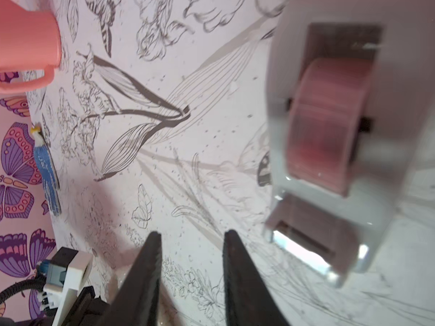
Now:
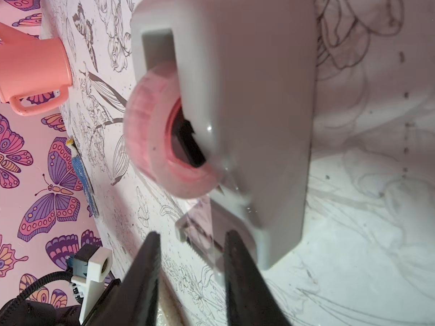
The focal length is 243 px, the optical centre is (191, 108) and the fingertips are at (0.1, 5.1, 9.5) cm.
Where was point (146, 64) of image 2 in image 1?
[303, 56]
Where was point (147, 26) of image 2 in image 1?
[325, 16]
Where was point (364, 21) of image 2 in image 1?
out of view
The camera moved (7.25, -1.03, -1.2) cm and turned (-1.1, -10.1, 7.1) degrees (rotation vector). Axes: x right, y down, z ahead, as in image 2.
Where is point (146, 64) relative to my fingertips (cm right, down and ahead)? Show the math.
Match in image 1: (303, 56)
Lens distortion: small
Without the rotation = (303, 56) rotated by (1.1, 10.1, -7.1) degrees = (352, 28)
Parallax in x = 352 - 146 = 206 px
Pixels from centre = 352 - 191 = 161 px
Depth = (focal length * move right - pixels from centre * move ahead) / parallax = (243 * 7.25 - 161 * (-1.2)) / 206 = (1761.75 - (-193.2)) / 206 = 1954.95 / 206 = 9.5 cm
Right of the camera = (x - centre x) * depth / focal length = (146 - 191) * 9.5 / 243 = -1.8 cm
Down from the camera = (y - centre y) * depth / focal length = (64 - 108) * 9.5 / 243 = -1.7 cm
From the fingertips = (right, down, depth) - fingertips = (-1.8, -1.7, 9.5) - (0.1, 5.1, 9.5) = (-1.9, -6.8, 0.0) cm
Between the fingers? no
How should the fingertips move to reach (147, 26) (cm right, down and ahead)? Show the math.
Match in image 1: (325, 16)
Lens distortion: small
Without the rotation = (325, 16) rotated by (1.1, 10.1, -7.1) degrees = (374, -22)
Parallax in x = 374 - 147 = 227 px
Pixels from centre = 374 - 191 = 183 px
Depth = (focal length * move right - pixels from centre * move ahead) / parallax = (243 * 7.25 - 183 * (-1.2)) / 227 = (1761.75 - (-219.6)) / 227 = 1981.35 / 227 = 8.7 cm
Right of the camera = (x - centre x) * depth / focal length = (147 - 191) * 8.7 / 243 = -1.6 cm
Down from the camera = (y - centre y) * depth / focal length = (26 - 108) * 8.7 / 243 = -2.9 cm
From the fingertips = (right, down, depth) - fingertips = (-1.6, -2.9, 8.7) - (0.1, 5.1, 9.5) = (-1.7, -8.0, -0.8) cm
Between the fingers? no
